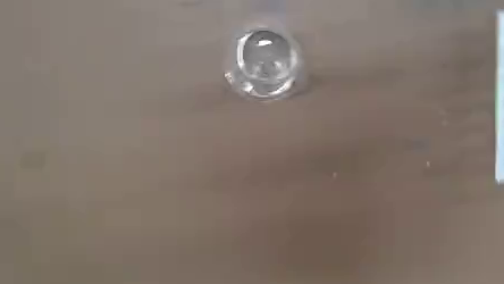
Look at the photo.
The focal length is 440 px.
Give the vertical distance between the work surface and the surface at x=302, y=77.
It's 0.0 cm up.
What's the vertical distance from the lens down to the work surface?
It's 55.3 cm up.
